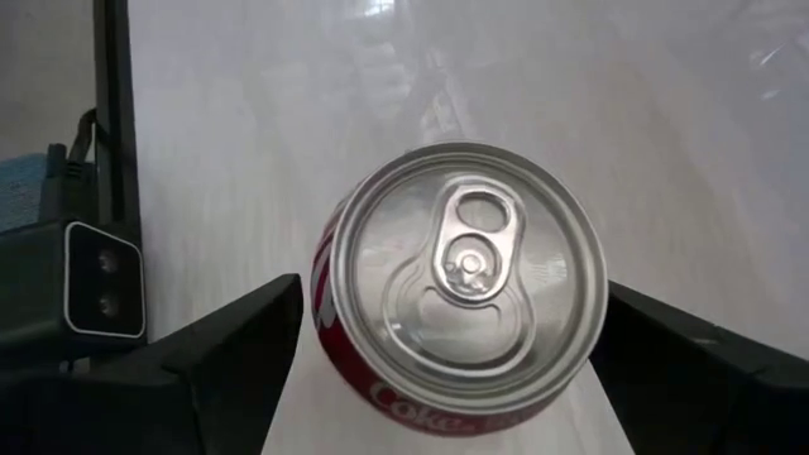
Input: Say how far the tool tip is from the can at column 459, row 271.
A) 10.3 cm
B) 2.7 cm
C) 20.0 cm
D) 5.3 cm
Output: B) 2.7 cm
